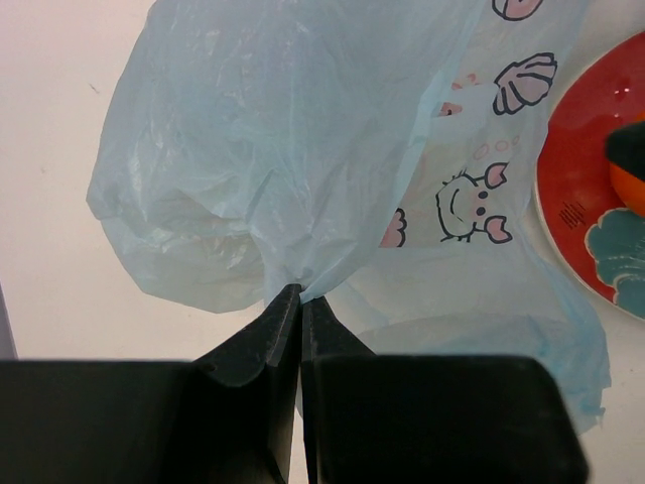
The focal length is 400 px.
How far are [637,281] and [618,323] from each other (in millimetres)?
37

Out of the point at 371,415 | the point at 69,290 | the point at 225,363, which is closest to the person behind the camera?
the point at 371,415

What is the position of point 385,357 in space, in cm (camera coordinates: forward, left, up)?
(3.4, -0.6, -1.0)

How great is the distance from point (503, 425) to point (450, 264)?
0.264 meters

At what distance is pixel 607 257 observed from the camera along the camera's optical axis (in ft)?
0.856

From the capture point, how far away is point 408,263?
28.6 centimetres

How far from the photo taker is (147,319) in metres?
0.360

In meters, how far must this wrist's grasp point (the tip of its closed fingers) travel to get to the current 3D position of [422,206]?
0.161

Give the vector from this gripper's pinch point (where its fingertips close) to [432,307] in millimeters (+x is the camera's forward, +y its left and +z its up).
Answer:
(137, -86, -26)

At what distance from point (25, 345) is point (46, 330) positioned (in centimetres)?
2.7

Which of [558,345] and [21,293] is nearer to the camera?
[558,345]

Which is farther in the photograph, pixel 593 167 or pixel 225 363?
pixel 593 167

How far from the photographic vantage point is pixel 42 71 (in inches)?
15.73

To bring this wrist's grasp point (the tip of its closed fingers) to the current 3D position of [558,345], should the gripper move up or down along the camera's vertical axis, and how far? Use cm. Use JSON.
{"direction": "down", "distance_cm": 5.3}

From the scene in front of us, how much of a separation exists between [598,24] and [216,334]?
1.232 feet

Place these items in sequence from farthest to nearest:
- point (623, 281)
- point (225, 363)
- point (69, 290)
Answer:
point (69, 290)
point (623, 281)
point (225, 363)

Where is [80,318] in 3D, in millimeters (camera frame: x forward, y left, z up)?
(371, 227, -67)

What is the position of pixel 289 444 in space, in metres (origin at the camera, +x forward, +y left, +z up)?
(0.091, 0.007, -0.046)

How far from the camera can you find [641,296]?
25.7 centimetres

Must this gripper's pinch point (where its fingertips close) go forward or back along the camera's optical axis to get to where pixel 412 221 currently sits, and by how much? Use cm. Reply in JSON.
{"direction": "forward", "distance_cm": 13.5}

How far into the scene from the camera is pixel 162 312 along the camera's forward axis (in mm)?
359

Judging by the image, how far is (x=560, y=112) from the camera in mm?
267

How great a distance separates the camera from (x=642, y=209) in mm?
247

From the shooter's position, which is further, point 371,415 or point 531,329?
point 531,329

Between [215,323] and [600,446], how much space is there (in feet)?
1.017

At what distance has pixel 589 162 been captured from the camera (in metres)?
0.264

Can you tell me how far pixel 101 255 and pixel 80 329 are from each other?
0.072 metres
